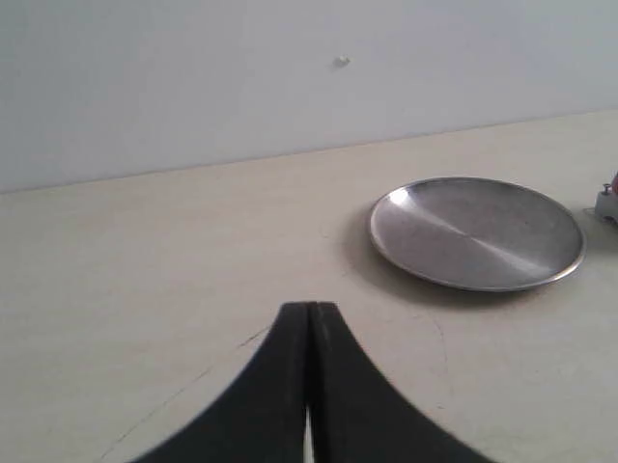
**Question:** Forward distance along the tool axis, fingertips to the plate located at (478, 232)? [millimeters] Roughly is fine. Digits only.
**Answer:** 338

**Question:** In this picture, the plate is left of the gripper or right?
**Answer:** right

